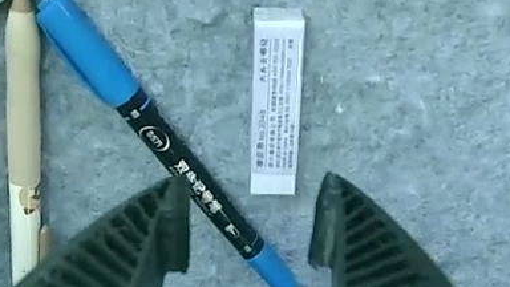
| true length of the small white eraser seen at (276, 27) (m) | 0.062 |
| spatial distance the small white eraser seen at (276, 27) to the pen seen at (93, 60) (m) | 0.060 |
| the small white eraser seen at (276, 27) width estimate (m) | 0.015 |
| the small white eraser seen at (276, 27) depth value (m) | 0.179 |
